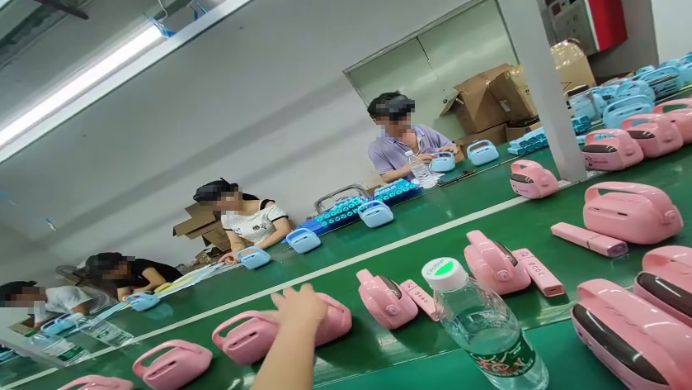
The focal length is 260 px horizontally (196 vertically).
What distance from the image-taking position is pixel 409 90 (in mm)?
3079

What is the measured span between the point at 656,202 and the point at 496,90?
8.808 ft

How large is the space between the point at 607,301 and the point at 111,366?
5.476 feet

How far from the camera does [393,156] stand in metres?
1.479

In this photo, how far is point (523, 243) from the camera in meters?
0.465

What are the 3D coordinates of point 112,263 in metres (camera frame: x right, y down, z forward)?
(-1.706, 0.689, 2.069)

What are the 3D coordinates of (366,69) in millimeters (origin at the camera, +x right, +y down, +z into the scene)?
(242, -1706, 2942)

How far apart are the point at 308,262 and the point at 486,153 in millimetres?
992

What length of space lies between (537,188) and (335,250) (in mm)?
781

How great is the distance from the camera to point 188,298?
181.0cm

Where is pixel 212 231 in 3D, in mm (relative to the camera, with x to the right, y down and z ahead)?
(-1888, 720, 3916)

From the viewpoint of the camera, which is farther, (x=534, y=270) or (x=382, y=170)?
(x=382, y=170)

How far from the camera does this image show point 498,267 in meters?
0.335

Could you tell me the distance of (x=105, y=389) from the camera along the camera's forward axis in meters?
0.594

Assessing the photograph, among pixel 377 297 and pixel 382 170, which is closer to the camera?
pixel 377 297

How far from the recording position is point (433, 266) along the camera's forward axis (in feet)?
0.643

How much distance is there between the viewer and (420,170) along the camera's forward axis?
3.774 ft

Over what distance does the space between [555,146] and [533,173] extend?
97mm

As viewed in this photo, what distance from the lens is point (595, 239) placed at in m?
0.363

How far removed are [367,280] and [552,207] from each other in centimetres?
49.3
